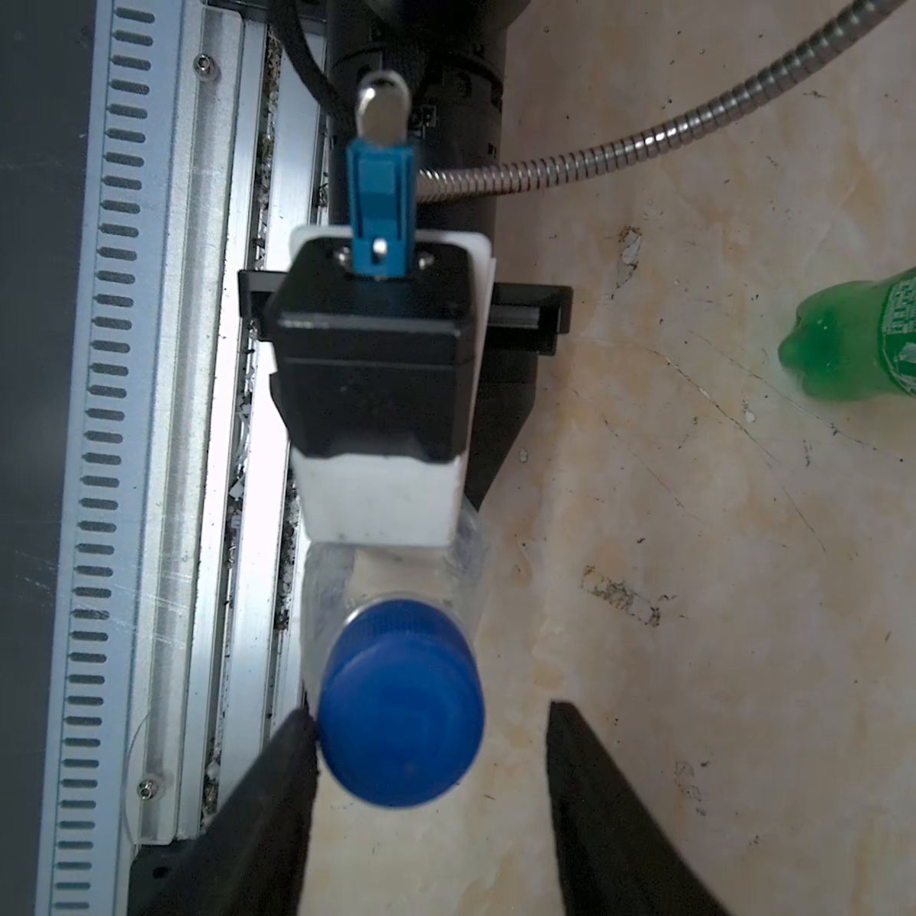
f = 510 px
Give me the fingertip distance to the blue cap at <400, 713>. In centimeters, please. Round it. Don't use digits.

one centimetre

